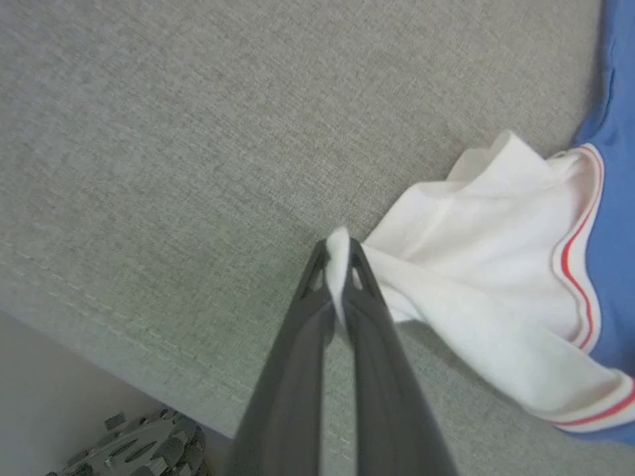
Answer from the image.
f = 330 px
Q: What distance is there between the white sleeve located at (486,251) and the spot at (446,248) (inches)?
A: Approx. 0.7 inches.
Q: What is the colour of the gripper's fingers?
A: The gripper's fingers are dark grey.
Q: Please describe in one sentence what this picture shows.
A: The picture shows a dark two-fingered gripper at a piece of a white and blue garment with red-striped trim, which lies on a grey fabric-like surface.
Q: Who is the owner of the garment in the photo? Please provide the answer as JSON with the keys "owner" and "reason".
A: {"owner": null, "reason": "The owner of the garment cannot be determined from the photo."}
